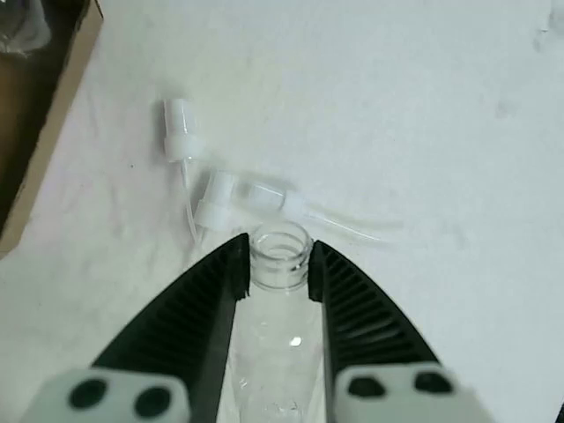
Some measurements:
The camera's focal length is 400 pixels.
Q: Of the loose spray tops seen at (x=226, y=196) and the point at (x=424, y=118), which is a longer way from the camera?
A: the point at (x=424, y=118)
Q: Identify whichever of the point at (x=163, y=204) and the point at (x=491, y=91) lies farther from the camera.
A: the point at (x=491, y=91)
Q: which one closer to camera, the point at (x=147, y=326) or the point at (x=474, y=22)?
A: the point at (x=147, y=326)
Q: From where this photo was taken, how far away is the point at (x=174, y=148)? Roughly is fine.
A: 0.27 m
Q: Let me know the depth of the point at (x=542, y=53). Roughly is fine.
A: 0.37 m
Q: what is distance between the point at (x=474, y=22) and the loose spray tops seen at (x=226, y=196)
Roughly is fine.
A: 0.26 m
